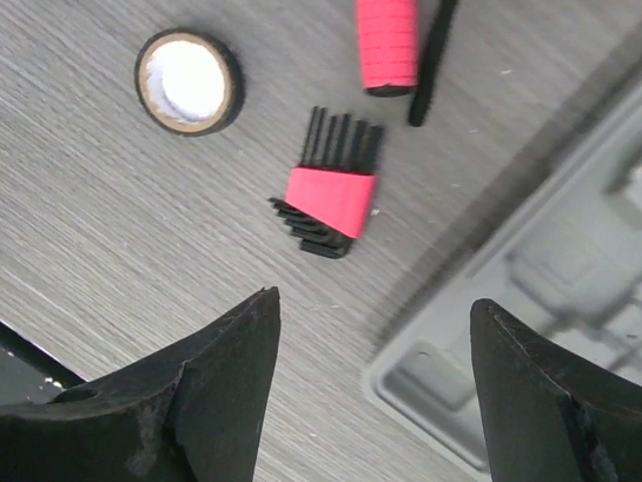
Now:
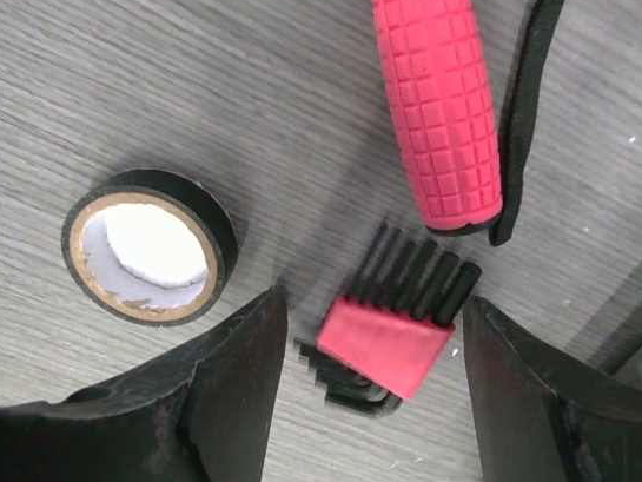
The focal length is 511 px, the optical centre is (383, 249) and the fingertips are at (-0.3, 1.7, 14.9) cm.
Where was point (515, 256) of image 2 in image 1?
[424, 140]
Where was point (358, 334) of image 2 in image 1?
[313, 188]
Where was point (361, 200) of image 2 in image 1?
[329, 81]
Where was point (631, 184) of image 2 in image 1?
[503, 105]
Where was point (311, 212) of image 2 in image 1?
[297, 83]
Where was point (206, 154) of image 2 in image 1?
[241, 30]
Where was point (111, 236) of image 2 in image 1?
[165, 75]
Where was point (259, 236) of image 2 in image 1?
[261, 93]
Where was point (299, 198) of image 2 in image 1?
[291, 71]
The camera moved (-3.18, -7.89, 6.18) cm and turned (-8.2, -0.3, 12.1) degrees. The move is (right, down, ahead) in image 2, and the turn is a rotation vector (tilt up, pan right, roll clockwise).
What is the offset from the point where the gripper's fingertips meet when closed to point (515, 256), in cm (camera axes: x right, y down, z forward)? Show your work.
Match in image 1: (424, 140)
Lens distortion: small
With the camera's turn undone = (424, 140) rotated by (8.2, 0.3, -12.1) degrees = (396, 54)
Disparity in y = 54 - 256 = -202 px
Pixels from centre = 54 - 249 = -195 px
Depth = (focal length * move down - pixels from centre * move ahead) / disparity = (511 * (-7.89) - (-195) * 6.18) / (-202) = (-4031.79 - (-1205.1)) / (-202) = -2826.69 / (-202) = 14.0 cm
Right of the camera = (x - centre x) * depth / focal length = (515 - 383) * 14.0 / 511 = 3.6 cm
Down from the camera = (y - centre y) * depth / focal length = (256 - 249) * 14.0 / 511 = 0.2 cm
From the fingertips = (right, down, depth) - fingertips = (3.6, 0.2, 14.0) - (-0.3, 1.7, 14.9) = (3.9, -1.5, -0.9) cm
Between the fingers? maybe
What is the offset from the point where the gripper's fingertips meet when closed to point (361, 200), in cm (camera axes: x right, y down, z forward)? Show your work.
Match in image 1: (329, 81)
Lens distortion: small
With the camera's turn undone = (329, 81) rotated by (8.2, 0.3, -12.1) degrees = (285, 12)
Disparity in y = 12 - 200 = -188 px
Pixels from centre = 12 - 249 = -237 px
Depth = (focal length * move down - pixels from centre * move ahead) / disparity = (511 * (-7.89) - (-237) * 6.18) / (-188) = (-4031.79 - (-1464.66)) / (-188) = -2567.13 / (-188) = 13.7 cm
Right of the camera = (x - centre x) * depth / focal length = (361 - 383) * 13.7 / 511 = -0.6 cm
Down from the camera = (y - centre y) * depth / focal length = (200 - 249) * 13.7 / 511 = -1.3 cm
From the fingertips = (right, down, depth) - fingertips = (-0.6, -1.3, 13.7) - (-0.3, 1.7, 14.9) = (-0.3, -3.0, -1.2) cm
Between the fingers? no
